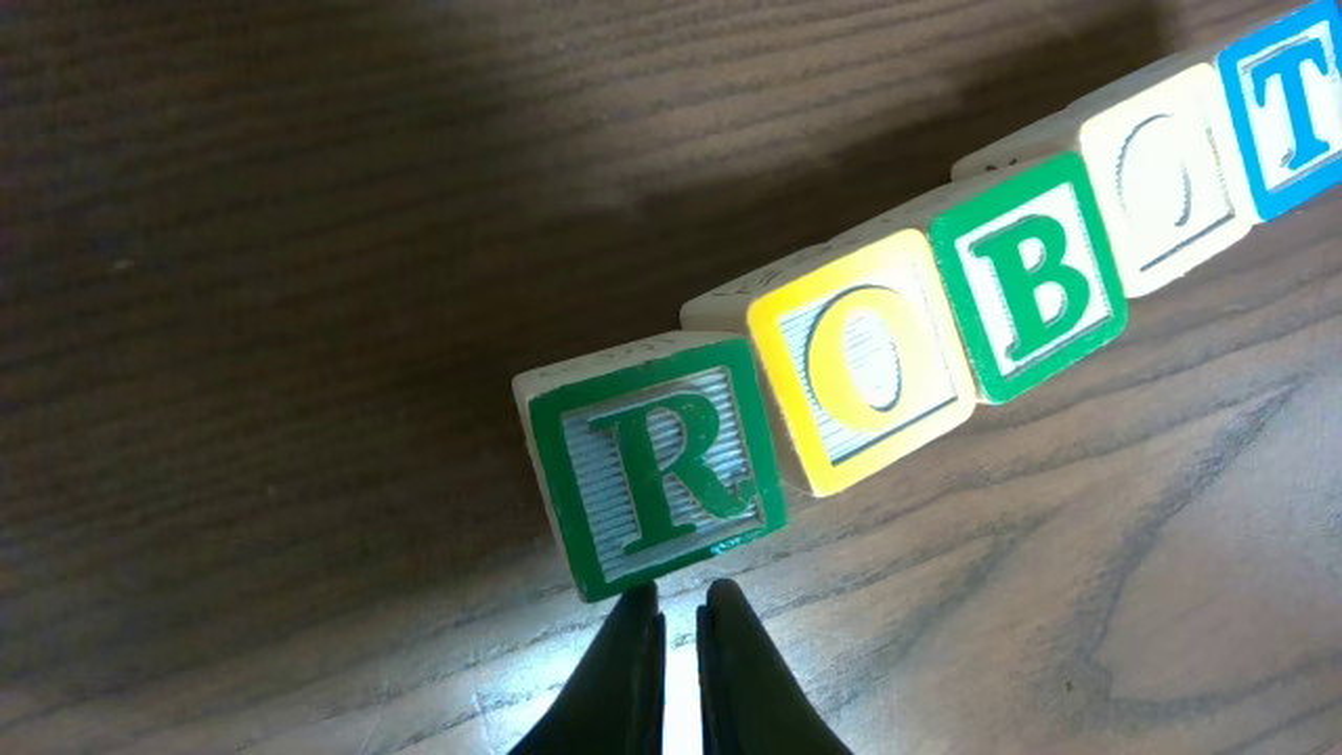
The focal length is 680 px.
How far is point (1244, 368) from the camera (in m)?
0.157
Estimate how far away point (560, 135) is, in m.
0.108
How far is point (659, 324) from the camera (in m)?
0.115
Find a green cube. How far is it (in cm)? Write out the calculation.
Position in the image: (644, 420)
Edge pixels: (543, 491), (768, 429)
Size in pixels = sqrt((768 - 543)^2 + (491 - 429)^2) = 233 px
Real size: about 3.0 cm
Depth = focal length * real size / size in pixels = 680 * 3.0 / 233 = 8.8 cm
